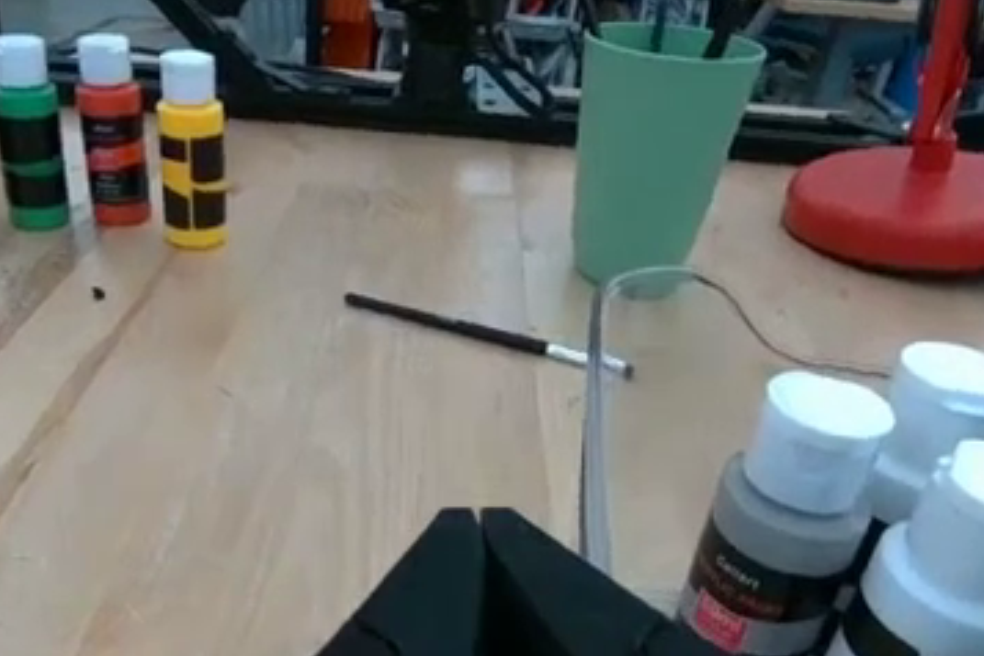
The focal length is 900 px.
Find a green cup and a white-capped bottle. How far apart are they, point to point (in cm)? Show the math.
Green cup: pixel (662, 97), depth ≈ 41.7 cm
White-capped bottle: pixel (949, 618), depth ≈ 18.4 cm
Offset in the image plane ≈ 18.5 cm
Depth offset = 41.7 - 18.4 = 23.3 cm
Straight-line distance = √(offset in the image plane² + depth offset²) = √(18.5² + 23.3²) = 29.8 cm
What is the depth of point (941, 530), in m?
0.18
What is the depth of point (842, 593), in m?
0.21
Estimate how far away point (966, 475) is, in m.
0.18
